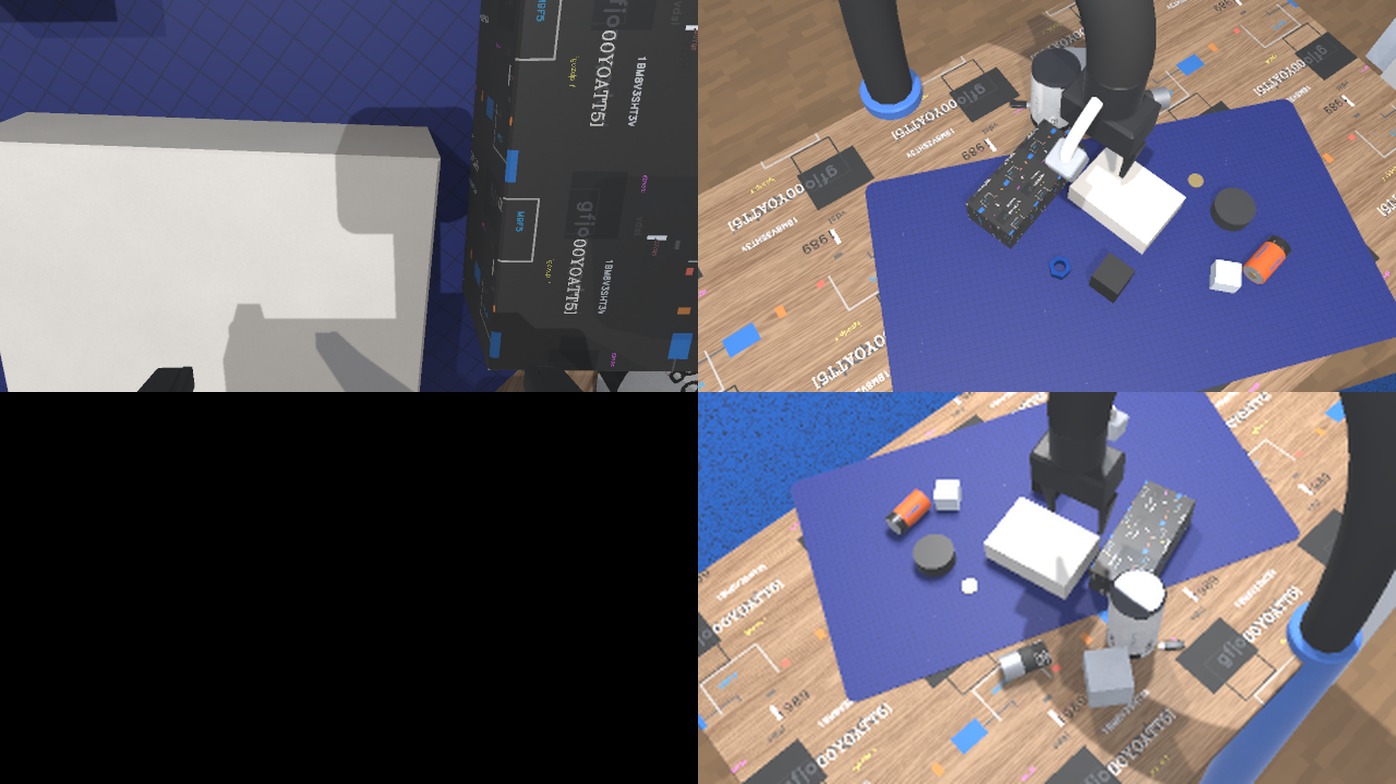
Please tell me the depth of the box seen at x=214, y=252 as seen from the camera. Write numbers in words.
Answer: One hundred sixty-six millimetres.
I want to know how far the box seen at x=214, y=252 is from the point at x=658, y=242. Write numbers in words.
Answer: One hundred eighteen millimetres.
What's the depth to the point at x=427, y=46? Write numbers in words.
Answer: One hundred eighty millimetres.
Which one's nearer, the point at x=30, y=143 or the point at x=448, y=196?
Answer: The point at x=30, y=143.
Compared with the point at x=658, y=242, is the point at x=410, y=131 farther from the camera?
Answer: Yes.
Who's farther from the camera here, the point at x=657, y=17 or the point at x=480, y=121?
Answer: The point at x=480, y=121.
